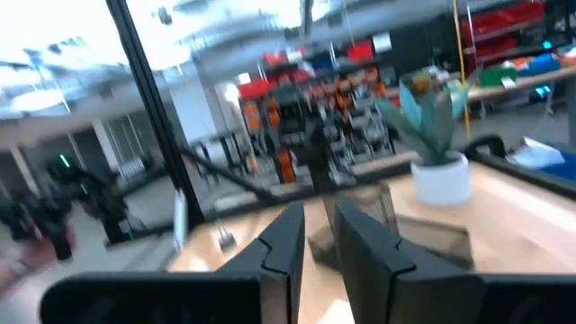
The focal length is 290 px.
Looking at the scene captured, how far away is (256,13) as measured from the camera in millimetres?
4471

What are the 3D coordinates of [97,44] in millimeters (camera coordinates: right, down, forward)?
(-2690, -1664, 4041)

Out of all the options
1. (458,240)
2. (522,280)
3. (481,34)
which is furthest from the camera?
(481,34)

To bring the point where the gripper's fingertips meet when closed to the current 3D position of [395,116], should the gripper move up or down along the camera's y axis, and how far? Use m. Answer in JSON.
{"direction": "up", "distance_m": 0.103}

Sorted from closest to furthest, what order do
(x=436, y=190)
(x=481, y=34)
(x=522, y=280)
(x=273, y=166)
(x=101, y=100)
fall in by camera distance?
(x=522, y=280) → (x=436, y=190) → (x=273, y=166) → (x=481, y=34) → (x=101, y=100)

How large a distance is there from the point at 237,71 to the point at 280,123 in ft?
14.373

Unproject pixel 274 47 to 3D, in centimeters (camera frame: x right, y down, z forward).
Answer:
(-24.1, -182.3, 456.9)

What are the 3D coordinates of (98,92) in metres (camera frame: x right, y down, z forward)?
(-2.846, -1.057, 4.302)

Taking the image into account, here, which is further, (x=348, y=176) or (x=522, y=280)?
(x=348, y=176)

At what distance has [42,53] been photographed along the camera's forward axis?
3.964 meters

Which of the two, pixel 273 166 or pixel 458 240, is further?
pixel 273 166

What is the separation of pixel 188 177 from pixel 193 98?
14.343ft

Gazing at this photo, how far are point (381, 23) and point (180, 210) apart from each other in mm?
4524

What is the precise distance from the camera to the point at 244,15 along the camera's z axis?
4472mm

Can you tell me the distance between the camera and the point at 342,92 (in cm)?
224.9

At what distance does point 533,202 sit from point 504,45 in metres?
4.475

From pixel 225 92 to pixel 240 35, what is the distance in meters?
0.911

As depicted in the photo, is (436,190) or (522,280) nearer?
(522,280)

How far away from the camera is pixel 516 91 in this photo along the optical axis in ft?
6.777

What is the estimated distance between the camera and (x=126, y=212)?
830 millimetres

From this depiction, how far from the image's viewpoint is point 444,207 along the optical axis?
1.721ft

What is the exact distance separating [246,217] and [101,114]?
15.149 feet

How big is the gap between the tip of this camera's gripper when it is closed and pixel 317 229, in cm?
49.3

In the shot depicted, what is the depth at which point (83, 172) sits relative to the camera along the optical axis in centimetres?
78.7

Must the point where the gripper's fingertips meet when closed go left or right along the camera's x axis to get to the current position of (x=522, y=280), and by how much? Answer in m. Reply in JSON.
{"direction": "right", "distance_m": 0.017}

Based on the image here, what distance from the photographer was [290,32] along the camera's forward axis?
177.35 inches

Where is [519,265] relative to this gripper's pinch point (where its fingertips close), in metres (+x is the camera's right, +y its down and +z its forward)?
(0.265, 0.105, 0.235)
